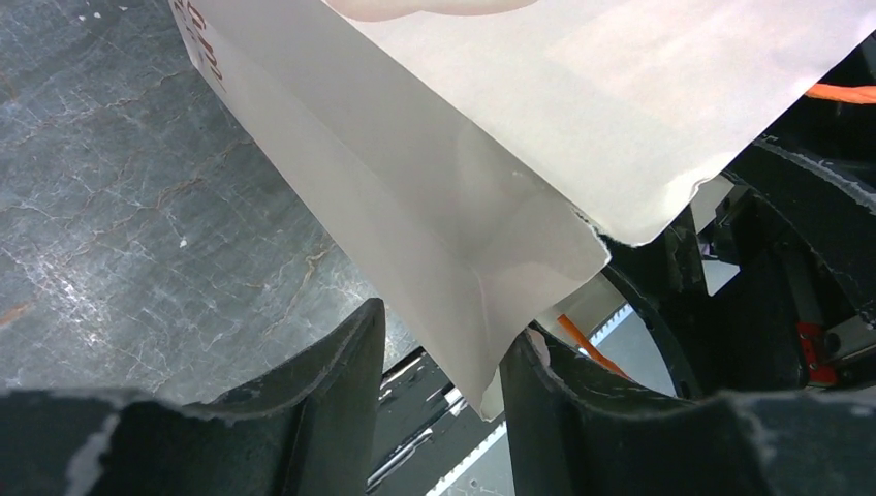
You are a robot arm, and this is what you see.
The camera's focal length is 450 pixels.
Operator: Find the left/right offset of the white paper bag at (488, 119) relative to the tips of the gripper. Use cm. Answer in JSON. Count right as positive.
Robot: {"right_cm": 1.1}
